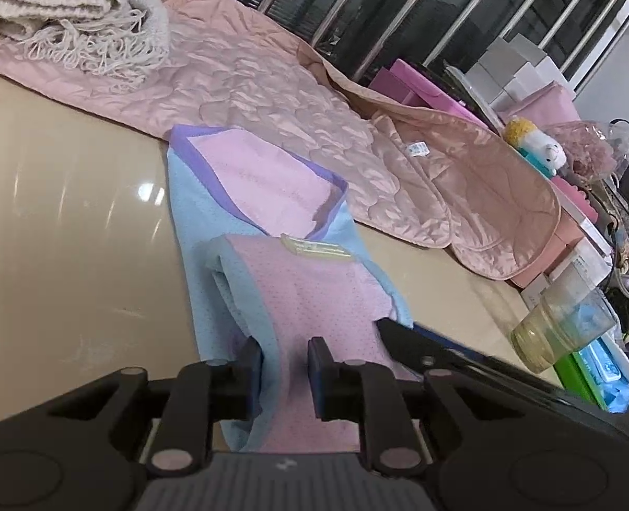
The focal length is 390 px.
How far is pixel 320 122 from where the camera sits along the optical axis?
51.4 cm

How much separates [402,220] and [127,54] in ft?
1.057

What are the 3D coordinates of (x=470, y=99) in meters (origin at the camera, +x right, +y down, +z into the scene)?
(0.339, -0.330, 0.743)

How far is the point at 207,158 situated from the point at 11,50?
8.39 inches

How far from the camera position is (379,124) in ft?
2.118

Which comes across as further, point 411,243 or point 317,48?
point 317,48

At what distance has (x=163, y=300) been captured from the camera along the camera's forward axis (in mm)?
183

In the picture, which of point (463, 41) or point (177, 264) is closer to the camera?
point (177, 264)

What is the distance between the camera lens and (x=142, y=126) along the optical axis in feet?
0.878

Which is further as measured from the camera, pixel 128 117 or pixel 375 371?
pixel 128 117

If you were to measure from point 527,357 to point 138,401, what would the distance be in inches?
15.97

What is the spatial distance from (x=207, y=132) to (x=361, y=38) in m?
0.686

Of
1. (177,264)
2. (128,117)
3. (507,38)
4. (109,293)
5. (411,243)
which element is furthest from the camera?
(507,38)

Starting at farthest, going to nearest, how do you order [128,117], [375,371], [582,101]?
[582,101]
[128,117]
[375,371]

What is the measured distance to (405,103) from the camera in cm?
73.9

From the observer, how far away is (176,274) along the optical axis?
0.654ft

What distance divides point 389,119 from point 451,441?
645mm

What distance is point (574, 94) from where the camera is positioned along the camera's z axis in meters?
0.725

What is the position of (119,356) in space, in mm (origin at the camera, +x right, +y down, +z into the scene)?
(-83, 44, 148)

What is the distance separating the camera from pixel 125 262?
18.4cm

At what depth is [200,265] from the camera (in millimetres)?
205

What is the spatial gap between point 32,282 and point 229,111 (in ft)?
0.906

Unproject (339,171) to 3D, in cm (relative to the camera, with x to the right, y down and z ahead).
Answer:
(2.7, -9.0, 41.2)
